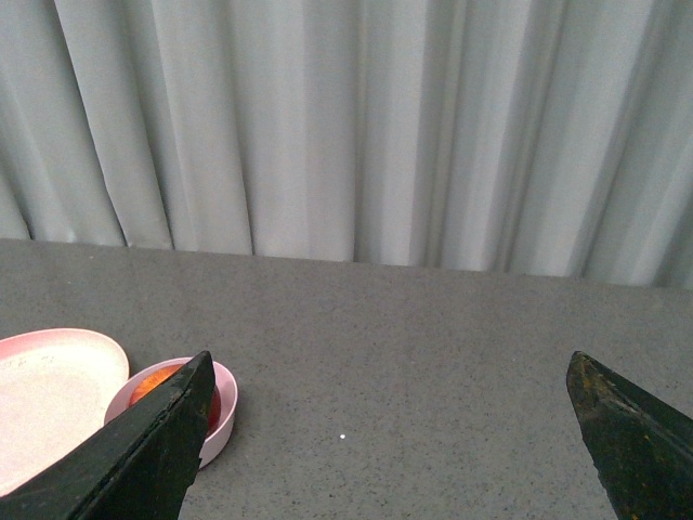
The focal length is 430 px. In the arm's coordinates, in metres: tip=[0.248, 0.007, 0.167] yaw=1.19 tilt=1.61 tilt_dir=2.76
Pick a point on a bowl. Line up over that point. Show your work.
Bowl: pixel (226, 412)
Spot straight below the gripper: below the picture
Error right in the picture ≈ -0.130 m
Error up in the picture ≈ 0.224 m
Picture right, in the arm's axes = (cos(yaw), sin(yaw)) = (cos(1.19), sin(1.19)) = (0.372, 0.928)
Picture up, in the arm's axes = (-sin(yaw), cos(yaw)) = (-0.928, 0.372)
Move = error right * picture right + error up * picture up = -0.130 * (0.372, 0.928) + 0.224 * (-0.928, 0.372) = (-0.256, -0.037) m
Goal = tip + move = (0.248, 0.007) + (-0.256, -0.037) = (-0.008, -0.030) m
Length of the move = sqrt((-0.256)^2 + (-0.037)^2) = 0.259 m
Lined up before the move (within 0.02 m)? 0.259 >= 0.02, so no
